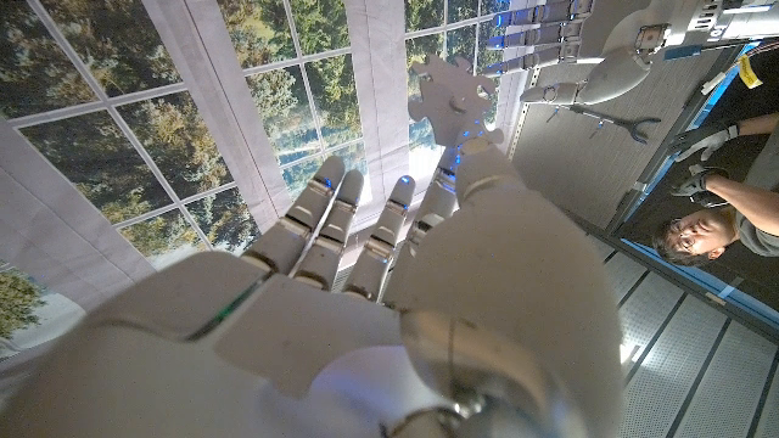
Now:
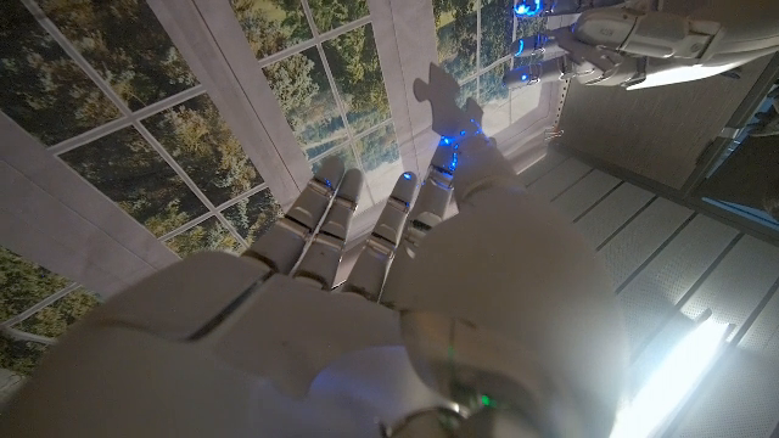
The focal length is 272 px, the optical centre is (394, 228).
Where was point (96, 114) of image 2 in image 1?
[70, 95]
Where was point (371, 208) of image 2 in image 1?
hidden
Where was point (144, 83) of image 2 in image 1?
[126, 73]
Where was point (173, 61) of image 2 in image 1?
[159, 57]
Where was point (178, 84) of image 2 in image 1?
[160, 79]
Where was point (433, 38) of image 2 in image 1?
[405, 75]
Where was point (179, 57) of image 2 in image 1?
[166, 55]
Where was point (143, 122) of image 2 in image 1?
[118, 108]
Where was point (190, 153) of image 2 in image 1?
[162, 145]
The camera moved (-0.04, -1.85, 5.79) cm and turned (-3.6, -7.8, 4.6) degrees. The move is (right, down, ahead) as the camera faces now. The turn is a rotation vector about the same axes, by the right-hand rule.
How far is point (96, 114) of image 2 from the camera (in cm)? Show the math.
Same point in image 1: (70, 95)
Lens distortion: small, but non-square pixels can throw off triangulation
Depth by eye ≈ 41.5 cm
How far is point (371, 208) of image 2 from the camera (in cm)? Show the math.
Same point in image 1: hidden, so can't triangulate
Depth by eye ≈ 78.9 cm
